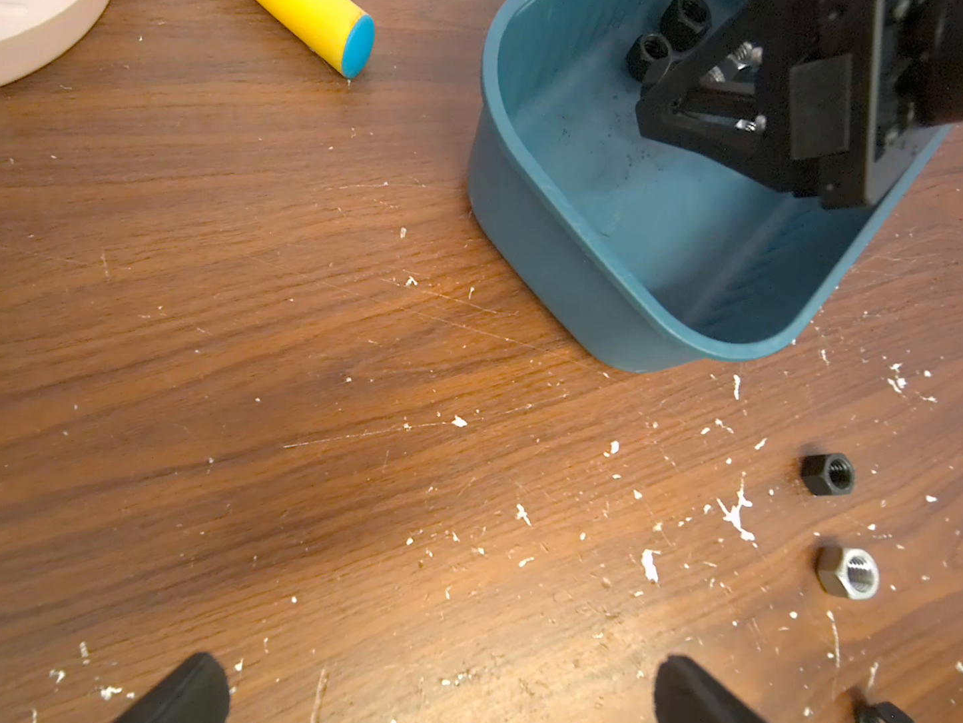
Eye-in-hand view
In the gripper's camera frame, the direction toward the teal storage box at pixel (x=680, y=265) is up.
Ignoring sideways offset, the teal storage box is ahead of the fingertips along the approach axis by 19.4 centimeters.
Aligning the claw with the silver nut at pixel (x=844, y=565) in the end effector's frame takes 20.8 centimeters right and 8.0 centimeters down.
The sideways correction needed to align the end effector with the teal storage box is 13.6 centimeters right.
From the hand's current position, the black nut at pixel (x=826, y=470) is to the right.
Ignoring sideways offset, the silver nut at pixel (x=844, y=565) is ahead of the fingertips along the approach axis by 10.8 centimeters.
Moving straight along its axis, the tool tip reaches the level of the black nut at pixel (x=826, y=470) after 13.5 centimeters.
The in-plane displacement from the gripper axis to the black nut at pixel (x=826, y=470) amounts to 20.6 centimeters right and 4.5 centimeters down.
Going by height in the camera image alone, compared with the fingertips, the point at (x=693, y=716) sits lower.
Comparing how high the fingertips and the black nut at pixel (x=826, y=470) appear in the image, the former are lower.
